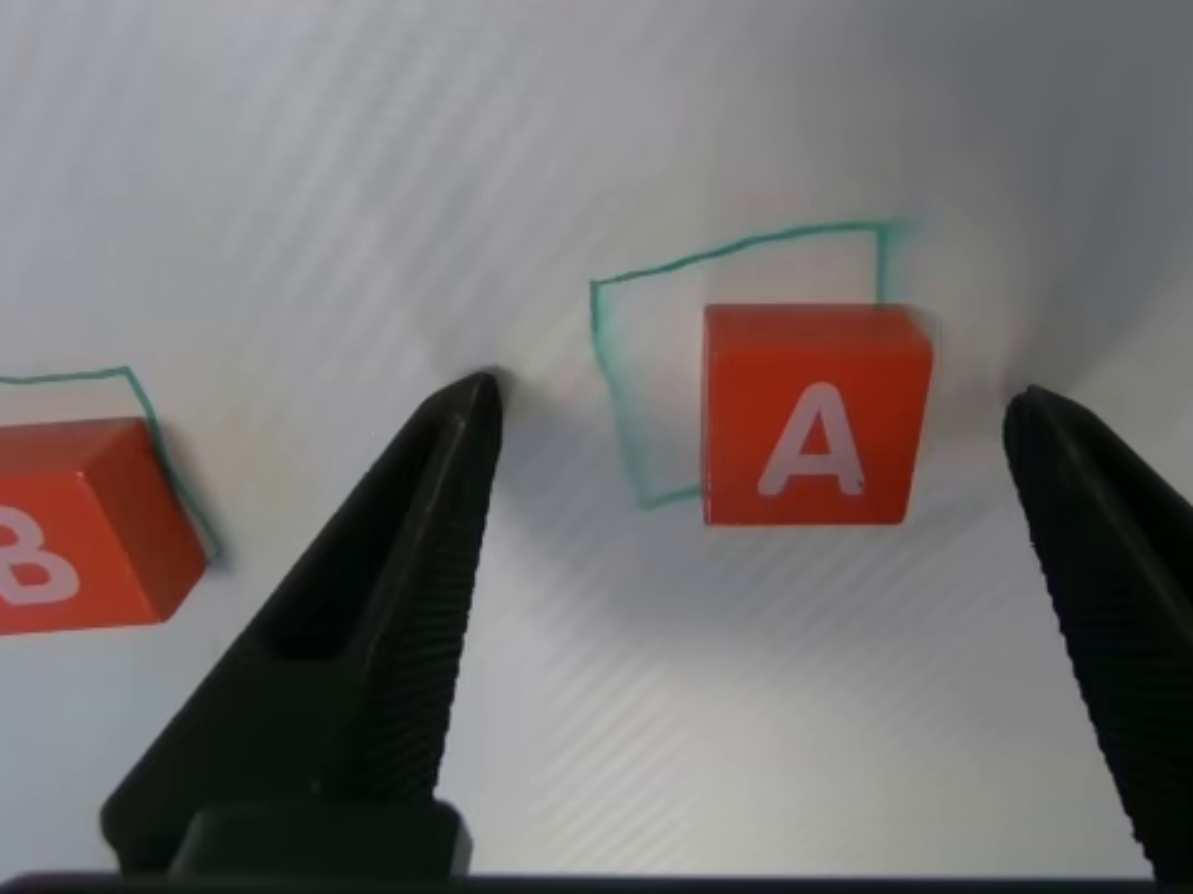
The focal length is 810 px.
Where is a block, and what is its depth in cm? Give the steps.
Position in the image: (41, 518)
Opposite edges: (41, 426), (57, 629)
Size in pixels = √((57 − 41)² + (629 − 426)²) = 204 px
Real size ≈ 3.1 cm
Distance = focal length × real size ÷ size in pixels = 810 × 3.1 ÷ 204 = 12.3 cm
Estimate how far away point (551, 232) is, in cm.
11.2
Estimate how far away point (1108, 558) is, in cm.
9.1
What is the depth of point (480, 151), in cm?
10.6
